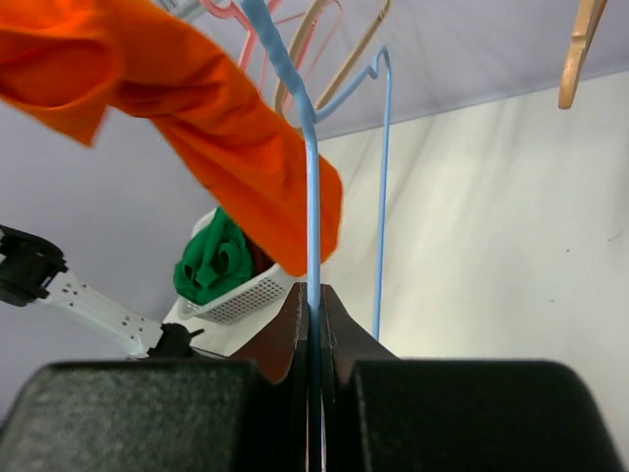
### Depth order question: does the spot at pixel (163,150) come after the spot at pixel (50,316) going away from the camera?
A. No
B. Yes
B

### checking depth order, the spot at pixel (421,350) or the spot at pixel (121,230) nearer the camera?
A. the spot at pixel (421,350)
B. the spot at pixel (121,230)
A

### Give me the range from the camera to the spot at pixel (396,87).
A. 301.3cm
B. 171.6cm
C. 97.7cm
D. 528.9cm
C

